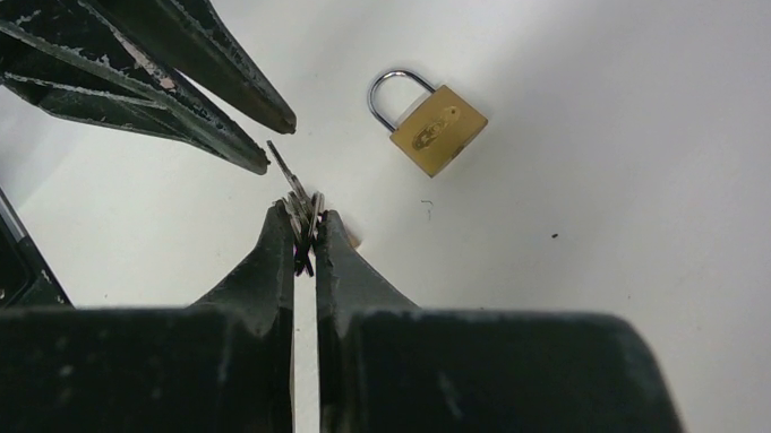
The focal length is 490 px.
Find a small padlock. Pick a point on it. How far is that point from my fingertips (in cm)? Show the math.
Where the fingertips would meet: at (308, 218), depth ~ 15.0 cm
Small padlock: at (444, 124), depth ~ 41.3 cm
Ahead = object depth - fingertip depth = 41.3 - 15.0 = 26.3 cm
Right of the fingertips ~ 11.2 cm
Down from the fingertips ~ -4.9 cm
Total distance = sqrt(ahead**2 + right**2 + down**2) = sqrt(26.3**2 + 11.2**2 + (-4.9)**2) = 29.0 cm
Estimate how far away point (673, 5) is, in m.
0.402
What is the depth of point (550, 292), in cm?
36.8
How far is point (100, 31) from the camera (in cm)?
11.6
